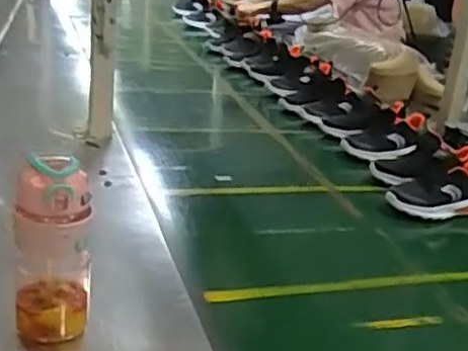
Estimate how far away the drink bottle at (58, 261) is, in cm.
69.5
